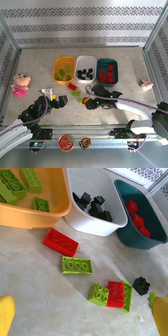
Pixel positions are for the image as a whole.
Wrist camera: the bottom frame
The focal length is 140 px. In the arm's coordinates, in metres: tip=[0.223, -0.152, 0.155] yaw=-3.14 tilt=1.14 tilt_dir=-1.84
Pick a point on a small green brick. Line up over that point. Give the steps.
Small green brick: pixel (98, 295)
Where the gripper would land: (32, 326)
Gap right in the picture ≈ 0.104 m
Gap up in the picture ≈ 0.057 m
Picture right, in the arm's axes = (cos(yaw), sin(yaw)) = (cos(-3.14), sin(-3.14)) = (-1.000, -0.002)
Picture up, in the arm's axes = (-sin(yaw), cos(yaw)) = (0.002, -1.000)
Move = gap right × picture right + gap up × picture up = 0.104 × (-1.000, -0.002) + 0.057 × (0.002, -1.000) = (-0.104, -0.057) m
New position = tip + move = (0.223, -0.152) + (-0.104, -0.057) = (0.119, -0.209) m
Distance to move = √((-0.104)² + (-0.057)²) = 0.119 m
Lined up before the move (within 0.02 m)? 0.119 ≥ 0.02, so no
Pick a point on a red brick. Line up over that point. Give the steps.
Red brick: pixel (116, 294)
Where the gripper would land: (32, 326)
Gap right in the picture ≈ 0.142 m
Gap up in the picture ≈ 0.064 m
Picture right, in the arm's axes = (cos(yaw), sin(yaw)) = (cos(-3.14), sin(-3.14)) = (-1.000, -0.002)
Picture up, in the arm's axes = (-sin(yaw), cos(yaw)) = (0.002, -1.000)
Move = gap right × picture right + gap up × picture up = 0.142 × (-1.000, -0.002) + 0.064 × (0.002, -1.000) = (-0.142, -0.064) m
New position = tip + move = (0.223, -0.152) + (-0.142, -0.064) = (0.081, -0.216) m
Distance to move = √((-0.142)² + (-0.064)²) = 0.156 m
Lined up before the move (within 0.02 m)? 0.156 ≥ 0.02, so no
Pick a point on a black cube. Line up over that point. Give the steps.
Black cube: pixel (141, 286)
Where the gripper would land: (32, 326)
Gap right in the picture ≈ 0.228 m
Gap up in the picture ≈ 0.099 m
Picture right, in the arm's axes = (cos(yaw), sin(yaw)) = (cos(-3.14), sin(-3.14)) = (-1.000, -0.002)
Picture up, in the arm's axes = (-sin(yaw), cos(yaw)) = (0.002, -1.000)
Move = gap right × picture right + gap up × picture up = 0.228 × (-1.000, -0.002) + 0.099 × (0.002, -1.000) = (-0.228, -0.099) m
New position = tip + move = (0.223, -0.152) + (-0.228, -0.099) = (-0.005, -0.251) m
Distance to move = √((-0.228)² + (-0.099)²) = 0.249 m
Lined up before the move (within 0.02 m)? 0.249 ≥ 0.02, so no
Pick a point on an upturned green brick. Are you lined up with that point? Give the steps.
Upturned green brick: pixel (76, 265)
Where the gripper would land: (32, 326)
Gap right in the picture ≈ 0.061 m
Gap up in the picture ≈ 0.112 m
Picture right, in the arm's axes = (cos(yaw), sin(yaw)) = (cos(-3.14), sin(-3.14)) = (-1.000, -0.002)
Picture up, in the arm's axes = (-sin(yaw), cos(yaw)) = (0.002, -1.000)
Move = gap right × picture right + gap up × picture up = 0.061 × (-1.000, -0.002) + 0.112 × (0.002, -1.000) = (-0.061, -0.112) m
New position = tip + move = (0.223, -0.152) + (-0.061, -0.112) = (0.162, -0.264) m
Distance to move = √((-0.061)² + (-0.112)²) = 0.128 m
Lined up (within 0.02 m)? 0.128 ≥ 0.02, so no
